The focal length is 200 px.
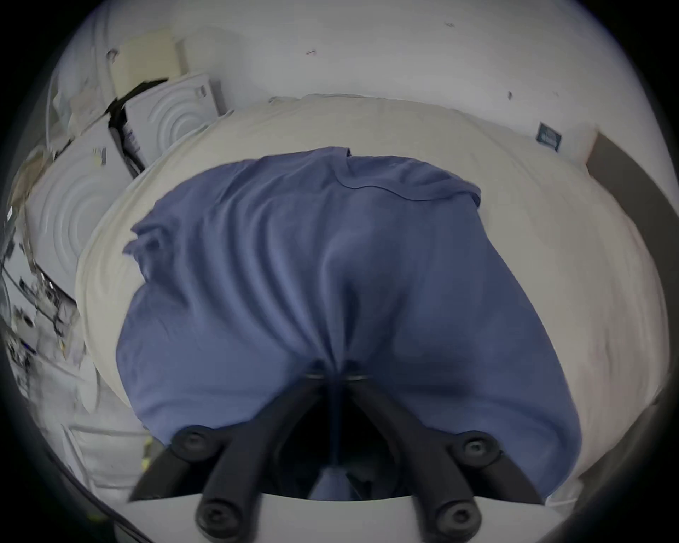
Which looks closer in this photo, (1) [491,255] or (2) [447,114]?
(1) [491,255]

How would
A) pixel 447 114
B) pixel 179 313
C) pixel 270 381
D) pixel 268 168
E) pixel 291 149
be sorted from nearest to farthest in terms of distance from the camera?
pixel 270 381
pixel 179 313
pixel 268 168
pixel 291 149
pixel 447 114

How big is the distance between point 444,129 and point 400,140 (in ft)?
0.58

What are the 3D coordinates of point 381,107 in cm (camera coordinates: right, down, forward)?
(12.4, -49.8, 46.5)

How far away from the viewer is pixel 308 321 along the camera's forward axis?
0.13 metres

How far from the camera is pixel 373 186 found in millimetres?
182

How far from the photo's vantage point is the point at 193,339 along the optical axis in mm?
124

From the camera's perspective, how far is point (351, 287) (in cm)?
13.8

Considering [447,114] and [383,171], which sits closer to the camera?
[383,171]

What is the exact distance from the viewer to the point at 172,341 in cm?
12.2

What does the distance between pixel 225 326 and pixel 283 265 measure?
64 millimetres

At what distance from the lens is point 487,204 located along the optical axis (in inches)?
7.31

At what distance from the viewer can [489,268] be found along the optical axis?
13.4 cm

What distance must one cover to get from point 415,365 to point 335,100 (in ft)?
2.70

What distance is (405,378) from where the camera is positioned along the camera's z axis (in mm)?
111

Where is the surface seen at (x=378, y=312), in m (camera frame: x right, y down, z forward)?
(0.025, 0.026, 0.130)

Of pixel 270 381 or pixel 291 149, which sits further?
pixel 291 149

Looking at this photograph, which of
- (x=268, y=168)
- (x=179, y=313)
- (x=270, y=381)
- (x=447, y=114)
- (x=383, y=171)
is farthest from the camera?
(x=447, y=114)

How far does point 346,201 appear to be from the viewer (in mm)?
174

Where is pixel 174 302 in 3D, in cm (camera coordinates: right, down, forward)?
(-14.7, 2.7, 13.8)

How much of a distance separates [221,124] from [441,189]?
0.79 meters

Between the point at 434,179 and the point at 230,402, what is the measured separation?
0.869 feet

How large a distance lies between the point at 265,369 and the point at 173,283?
0.12 meters
